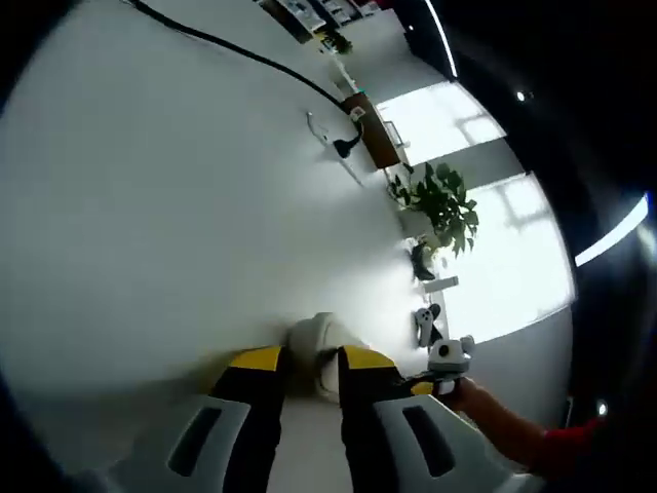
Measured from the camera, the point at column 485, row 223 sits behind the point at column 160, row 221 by 1943 millimetres.
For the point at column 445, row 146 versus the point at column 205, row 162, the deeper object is the point at column 445, row 146.
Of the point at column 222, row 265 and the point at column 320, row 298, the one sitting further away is the point at column 320, row 298.
